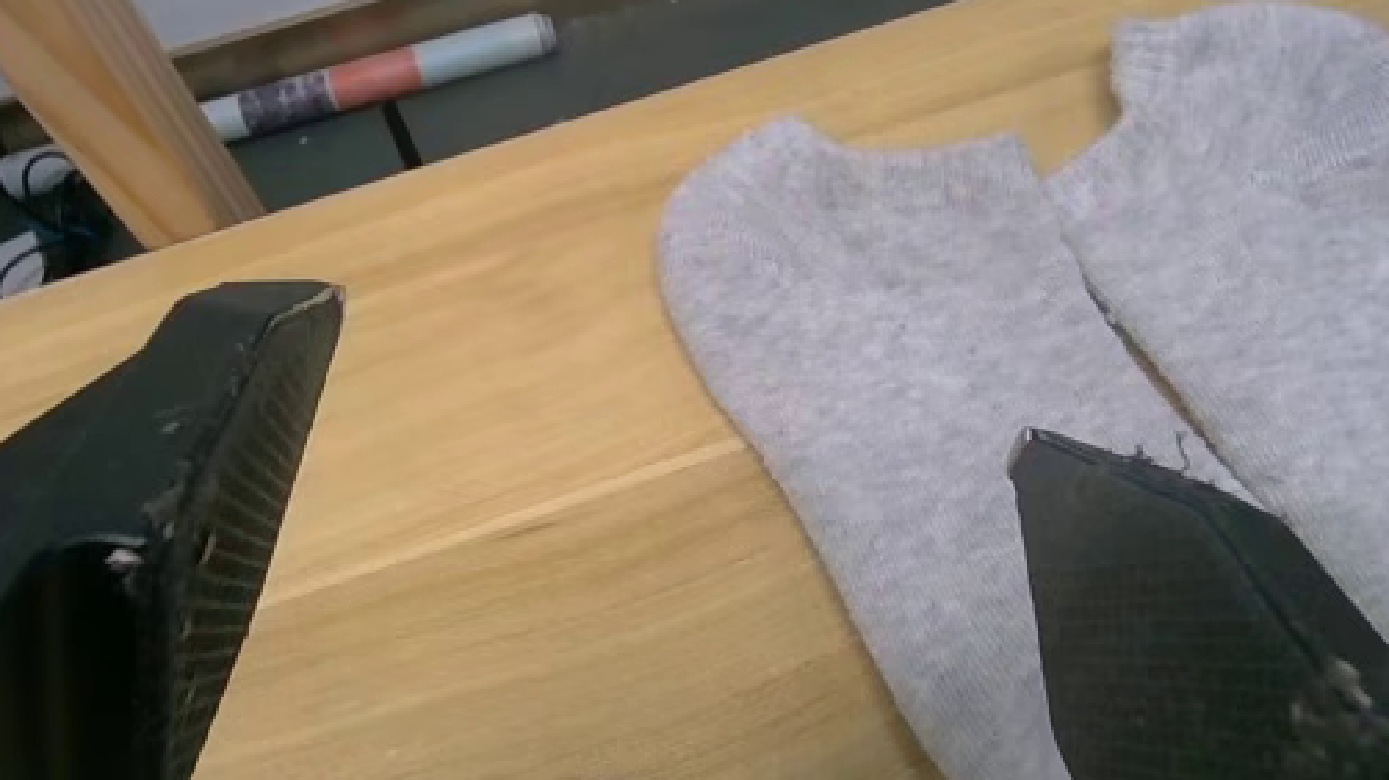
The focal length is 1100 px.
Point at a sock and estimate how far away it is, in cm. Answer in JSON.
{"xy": [884, 313], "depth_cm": 23.4}
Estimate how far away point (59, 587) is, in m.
0.06
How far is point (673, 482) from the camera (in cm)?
22.9
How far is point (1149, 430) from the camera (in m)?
0.20
